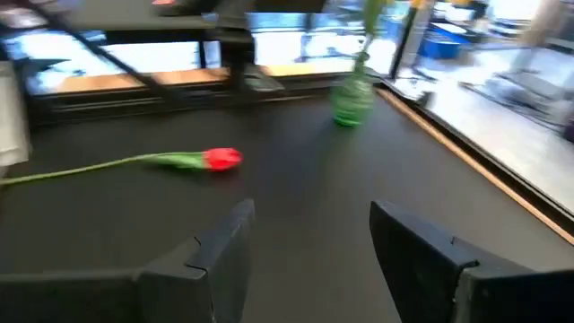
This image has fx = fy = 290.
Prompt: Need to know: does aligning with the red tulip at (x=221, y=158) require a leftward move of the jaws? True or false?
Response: true

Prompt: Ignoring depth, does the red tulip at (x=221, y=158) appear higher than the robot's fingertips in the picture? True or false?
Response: true

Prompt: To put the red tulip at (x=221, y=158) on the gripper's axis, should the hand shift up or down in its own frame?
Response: down

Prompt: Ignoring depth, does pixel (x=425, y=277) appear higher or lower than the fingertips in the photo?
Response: lower

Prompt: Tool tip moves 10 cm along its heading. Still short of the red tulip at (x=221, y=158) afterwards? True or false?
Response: true

